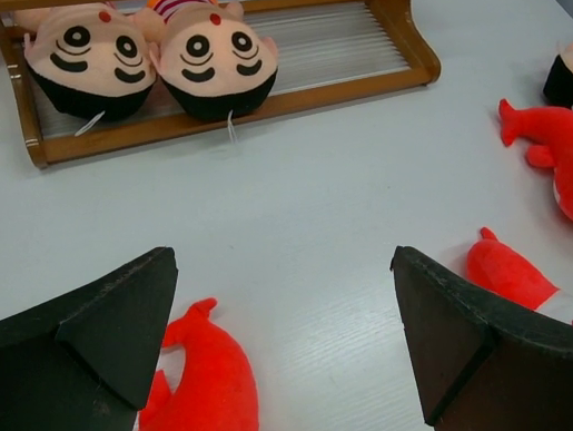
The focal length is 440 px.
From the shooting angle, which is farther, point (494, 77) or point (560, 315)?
point (494, 77)

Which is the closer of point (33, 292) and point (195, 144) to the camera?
point (33, 292)

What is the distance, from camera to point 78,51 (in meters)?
0.381

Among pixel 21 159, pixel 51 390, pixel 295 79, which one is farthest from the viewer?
pixel 295 79

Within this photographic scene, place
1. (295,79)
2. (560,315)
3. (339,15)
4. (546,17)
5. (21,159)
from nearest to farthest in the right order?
(560,315), (21,159), (295,79), (339,15), (546,17)

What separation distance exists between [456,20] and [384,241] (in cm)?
43.9

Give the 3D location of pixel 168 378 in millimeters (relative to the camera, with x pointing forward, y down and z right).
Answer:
(362, 133, -97)

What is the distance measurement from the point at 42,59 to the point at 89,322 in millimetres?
371

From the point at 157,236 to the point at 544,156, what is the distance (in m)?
0.470

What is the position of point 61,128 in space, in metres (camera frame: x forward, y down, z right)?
(0.450, -0.089, -0.231)

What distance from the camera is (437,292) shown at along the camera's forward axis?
10.0 cm

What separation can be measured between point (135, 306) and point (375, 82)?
0.494 m

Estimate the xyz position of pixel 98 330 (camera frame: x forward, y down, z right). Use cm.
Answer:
(9.4, 2.4, -4.0)

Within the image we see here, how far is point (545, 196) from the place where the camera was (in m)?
0.533

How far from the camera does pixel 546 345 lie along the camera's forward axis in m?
0.062

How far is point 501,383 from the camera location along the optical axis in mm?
71

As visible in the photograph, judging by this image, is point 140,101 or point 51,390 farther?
point 140,101

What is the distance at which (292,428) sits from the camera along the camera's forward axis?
1.184 feet

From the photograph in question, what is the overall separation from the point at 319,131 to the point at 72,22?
0.274 metres

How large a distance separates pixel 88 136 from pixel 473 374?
434mm

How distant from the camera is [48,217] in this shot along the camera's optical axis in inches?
16.13

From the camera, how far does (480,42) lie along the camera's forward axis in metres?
0.663

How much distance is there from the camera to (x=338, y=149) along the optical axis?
1.669ft
